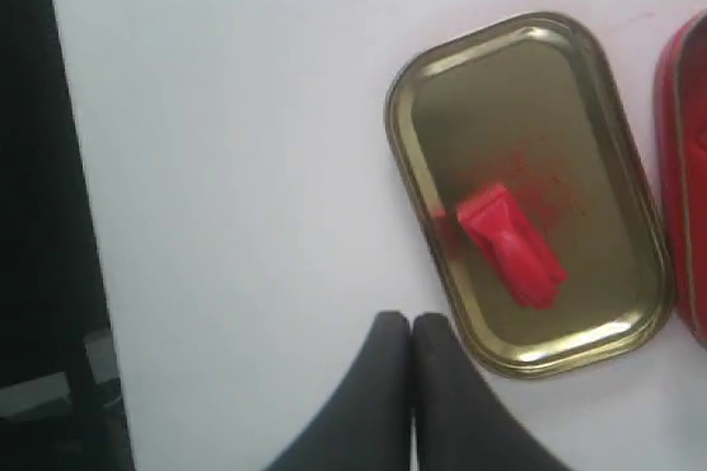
> If something struck the upturned gold lid on its right as seen in the photo, would the upturned gold lid move toward the edge or the middle of the frame? Format: JSON
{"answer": "the middle"}
> Is the gripper's right side, from the camera's view, the side facing the red stamp? Format: JSON
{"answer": "yes"}
> Is a small leftward camera yaw a good way to centre the red stamp? Format: JSON
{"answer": "no"}
> Would pulling the upturned gold lid to the left bring it closer to the centre of the photo? Format: JSON
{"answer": "yes"}
